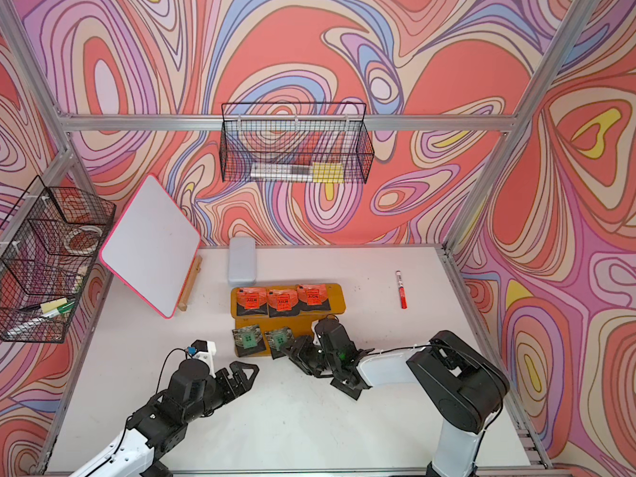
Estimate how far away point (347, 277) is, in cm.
114.2
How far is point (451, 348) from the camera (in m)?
0.540
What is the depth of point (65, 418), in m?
0.869
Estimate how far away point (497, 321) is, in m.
1.019
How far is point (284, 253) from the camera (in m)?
1.211
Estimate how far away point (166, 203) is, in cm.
108.3
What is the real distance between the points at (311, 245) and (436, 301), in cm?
44.9
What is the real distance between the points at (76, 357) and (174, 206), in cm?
53.2
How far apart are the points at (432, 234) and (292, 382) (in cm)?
75.2
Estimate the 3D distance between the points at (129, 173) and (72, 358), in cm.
56.4
